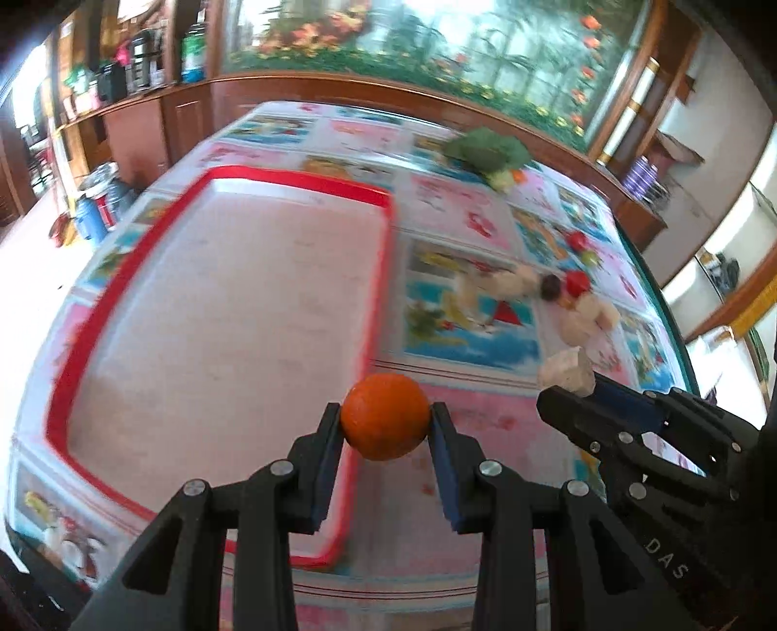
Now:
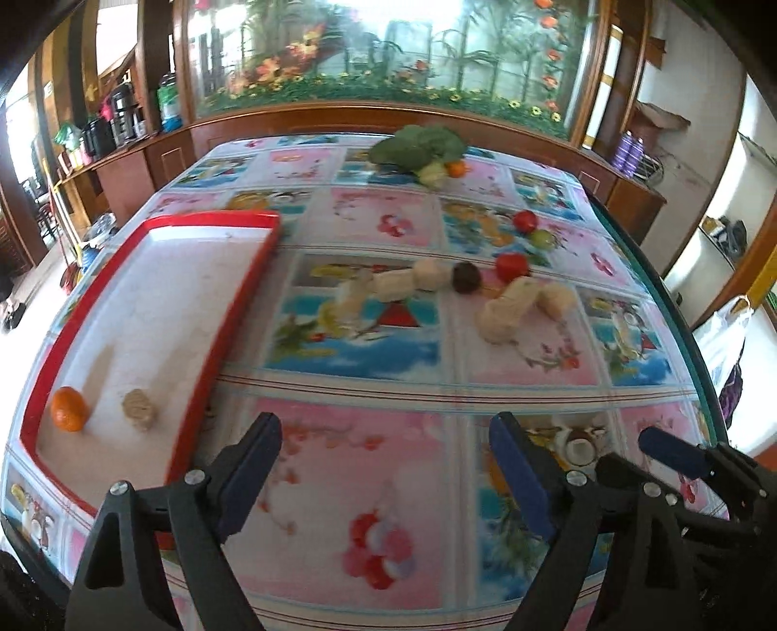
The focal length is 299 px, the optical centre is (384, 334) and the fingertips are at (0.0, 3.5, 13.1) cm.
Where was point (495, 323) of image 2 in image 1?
[578, 331]
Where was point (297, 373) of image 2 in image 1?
[438, 359]
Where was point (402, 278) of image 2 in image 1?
[515, 282]
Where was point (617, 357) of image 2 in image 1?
[641, 367]
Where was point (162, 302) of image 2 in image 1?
[247, 264]
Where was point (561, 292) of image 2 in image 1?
[610, 310]
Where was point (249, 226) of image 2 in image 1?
[349, 197]
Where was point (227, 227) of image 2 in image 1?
[320, 193]
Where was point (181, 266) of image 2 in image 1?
[263, 227]
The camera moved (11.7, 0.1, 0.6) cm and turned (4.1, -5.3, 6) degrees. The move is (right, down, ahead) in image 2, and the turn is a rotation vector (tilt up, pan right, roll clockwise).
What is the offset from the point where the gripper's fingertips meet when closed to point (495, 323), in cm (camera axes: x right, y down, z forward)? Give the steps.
Same point in image 1: (578, 331)
Lens distortion: too large to triangulate
Estimated depth ≈ 20.5 cm
Right of the camera ≈ 8.0 cm
Down from the camera ≈ -0.8 cm
From the fingertips = (right, down, depth) - fingertips = (8.0, -0.8, 20.5) - (0.0, 3.5, 13.1) = (8.0, -4.3, 7.4) cm
Between the fingers? no
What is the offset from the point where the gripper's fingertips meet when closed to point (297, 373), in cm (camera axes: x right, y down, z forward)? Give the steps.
Same point in image 1: (438, 359)
Lens distortion: small
With the camera's turn undone = (438, 359) rotated by (-4.1, 5.3, -6) degrees = (471, 374)
Parallax in x = 471 - 297 = 174 px
Pixels from centre = 471 - 384 = 87 px
Depth = (focal length · move right - pixels from centre · move ahead) / parallax = (299 · 11.7 - 87 · 0.6) / 174 = (3498.3 - 52.2) / 174 = 3446.1 / 174 = 19.8 cm
Right of the camera ≈ -6.0 cm
Down from the camera ≈ 2.7 cm
From the fingertips = (right, down, depth) - fingertips = (-6.0, 2.7, 19.8) - (0.0, 3.5, 13.1) = (-6.0, -0.8, 6.7) cm
Between the fingers? no
